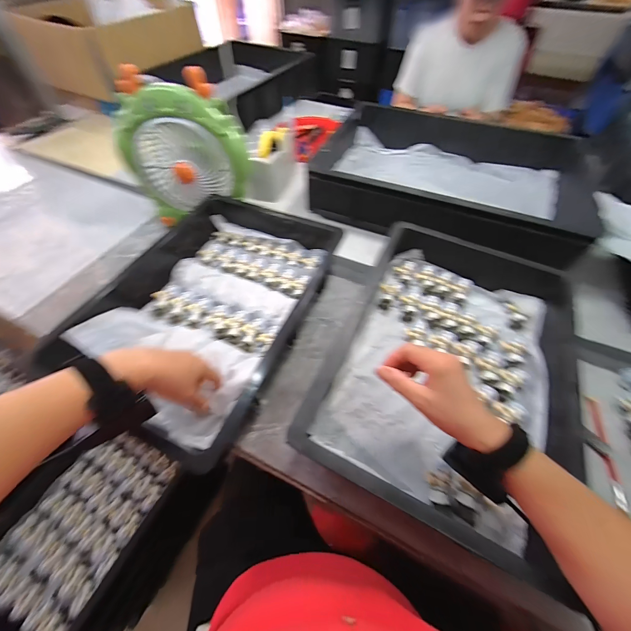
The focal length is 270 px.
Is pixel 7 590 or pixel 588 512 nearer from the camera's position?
pixel 588 512

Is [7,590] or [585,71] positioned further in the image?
[585,71]

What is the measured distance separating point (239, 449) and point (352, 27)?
2.318m

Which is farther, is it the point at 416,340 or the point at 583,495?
the point at 416,340

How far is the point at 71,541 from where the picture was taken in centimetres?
64.2

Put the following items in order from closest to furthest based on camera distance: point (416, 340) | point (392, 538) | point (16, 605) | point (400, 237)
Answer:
point (392, 538), point (416, 340), point (400, 237), point (16, 605)

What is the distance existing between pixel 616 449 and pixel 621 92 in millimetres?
1607

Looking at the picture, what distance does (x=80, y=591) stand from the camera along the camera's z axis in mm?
592

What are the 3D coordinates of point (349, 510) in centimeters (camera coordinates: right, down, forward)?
(4.4, 25.3, 35.3)

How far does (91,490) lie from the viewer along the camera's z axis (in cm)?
69.1

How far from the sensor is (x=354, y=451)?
1.220 ft

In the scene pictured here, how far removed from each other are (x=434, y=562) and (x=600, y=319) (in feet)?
1.818

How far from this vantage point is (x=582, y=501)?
0.778ft

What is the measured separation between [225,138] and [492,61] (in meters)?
0.977

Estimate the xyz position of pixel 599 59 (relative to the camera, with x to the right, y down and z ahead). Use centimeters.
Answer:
(160.8, -144.9, 153.5)

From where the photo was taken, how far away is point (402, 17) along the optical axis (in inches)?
56.63

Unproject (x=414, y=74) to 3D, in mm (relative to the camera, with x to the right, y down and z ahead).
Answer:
(365, -890, 1003)

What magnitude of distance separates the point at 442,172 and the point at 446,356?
2.183 ft

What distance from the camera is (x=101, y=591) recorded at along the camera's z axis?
0.560 metres

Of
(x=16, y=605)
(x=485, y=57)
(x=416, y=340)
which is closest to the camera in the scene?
(x=416, y=340)

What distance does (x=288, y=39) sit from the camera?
1.848 m

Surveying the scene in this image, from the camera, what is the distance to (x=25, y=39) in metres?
0.760

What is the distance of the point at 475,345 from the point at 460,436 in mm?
241
